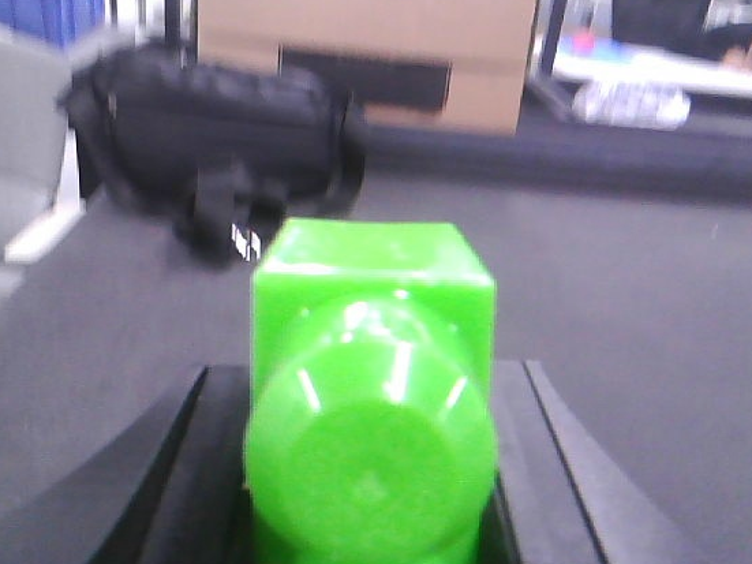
- distance from camera to the cardboard box located at (430,40)?
- 36.0 in
- Grasp planning: width of the black bag located at (212,145)?
- 13.0 in
- Next: the black bag located at (212,145) or the bright green block located at (370,449), which is closer to the camera?
- the bright green block
